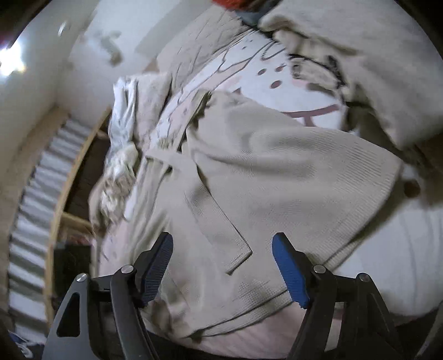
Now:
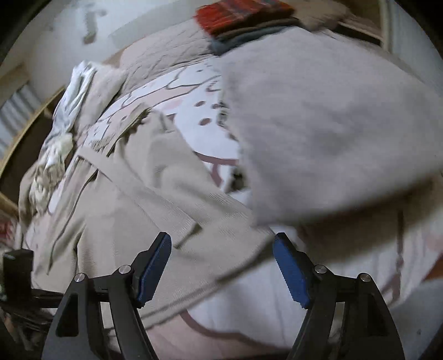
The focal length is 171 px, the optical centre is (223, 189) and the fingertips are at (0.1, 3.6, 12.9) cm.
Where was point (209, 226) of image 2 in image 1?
[324, 177]
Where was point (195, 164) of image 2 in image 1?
[286, 120]
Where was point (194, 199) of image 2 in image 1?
[298, 152]
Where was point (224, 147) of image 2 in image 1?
[308, 99]
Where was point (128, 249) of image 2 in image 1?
[223, 229]
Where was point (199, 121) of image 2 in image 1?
[269, 86]
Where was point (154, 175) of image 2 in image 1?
[241, 143]
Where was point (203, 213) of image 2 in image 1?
[313, 163]
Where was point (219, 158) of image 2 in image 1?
[309, 111]
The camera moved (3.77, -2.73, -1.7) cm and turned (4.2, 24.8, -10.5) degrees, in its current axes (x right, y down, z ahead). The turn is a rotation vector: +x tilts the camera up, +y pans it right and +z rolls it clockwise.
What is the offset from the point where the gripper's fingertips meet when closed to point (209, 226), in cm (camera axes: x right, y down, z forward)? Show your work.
Same point in image 1: (324, 177)
Lens distortion: too large to triangulate
Depth by eye ~ 17.1 cm
Right of the camera = (x - centre x) * depth / focal length = (209 - 223) * 17.1 / 171 = -1.4 cm
Down from the camera = (y - centre y) * depth / focal length = (226 - 189) * 17.1 / 171 = 3.7 cm
Offset = (right, down, depth) - fingertips = (-1.4, 3.7, 17.1) - (0.1, 3.6, 12.9) = (-1.5, 0.1, 4.2) cm
Would closing now pinch that exact spot? no
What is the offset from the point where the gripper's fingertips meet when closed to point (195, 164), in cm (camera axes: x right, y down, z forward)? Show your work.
Same point in image 1: (286, 120)
Lens distortion: too large to triangulate
Depth by eye ~ 22.5 cm
Right of the camera = (x - centre x) * depth / focal length = (195 - 223) * 22.5 / 171 = -3.7 cm
Down from the camera = (y - centre y) * depth / focal length = (164 - 189) * 22.5 / 171 = -3.3 cm
Offset = (right, down, depth) - fingertips = (-3.7, -3.3, 22.5) - (0.1, 3.6, 12.9) = (-3.8, -6.9, 9.6) cm
Would closing now pinch that exact spot? no
